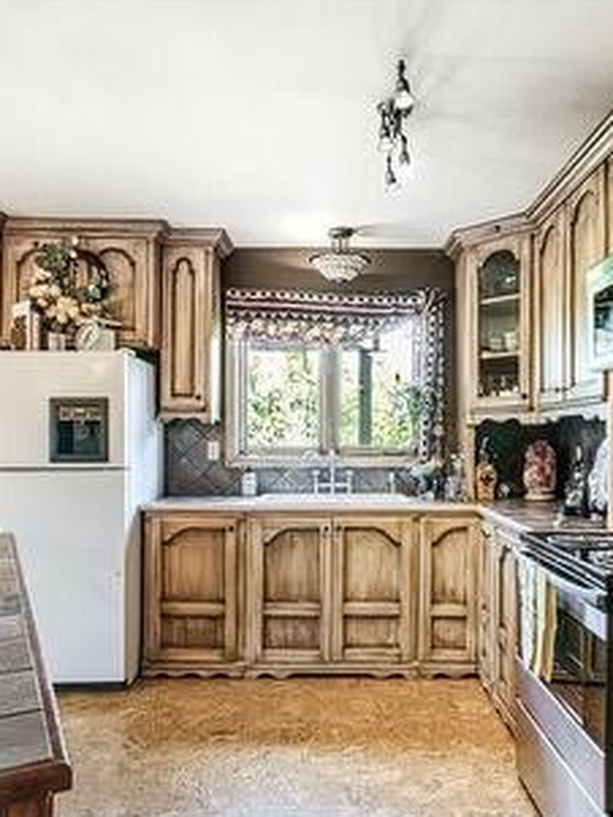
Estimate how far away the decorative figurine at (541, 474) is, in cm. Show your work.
Opposite edges: (540, 438), (540, 501)
True size ~ 34.2 cm
Size in pixels = 501 - 438 = 63 px
Focal length ~ 750 px
Distance = focal length * true size / size in pixels = 750 * 34.2 / 63 = 407.1 cm
